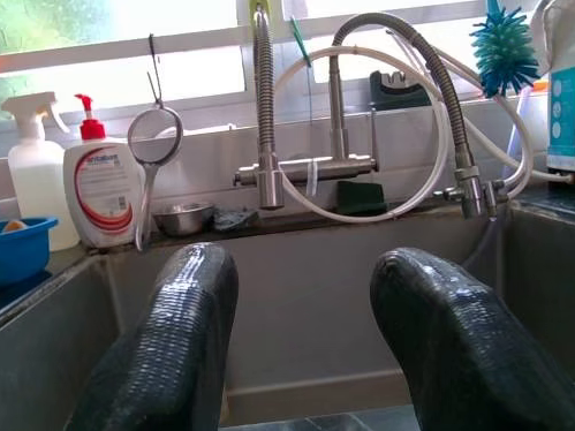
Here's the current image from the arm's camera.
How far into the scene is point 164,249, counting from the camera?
Point 164,249 sits about 22.7 inches away.
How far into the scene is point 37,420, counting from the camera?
Point 37,420 sits about 14.8 inches away.
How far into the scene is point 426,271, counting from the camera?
Point 426,271 sits about 3.4 inches away.
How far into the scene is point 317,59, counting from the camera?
Point 317,59 sits about 22.7 inches away.
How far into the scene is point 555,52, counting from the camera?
Point 555,52 sits about 22.3 inches away.
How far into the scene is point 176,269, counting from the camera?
Point 176,269 sits about 3.4 inches away.
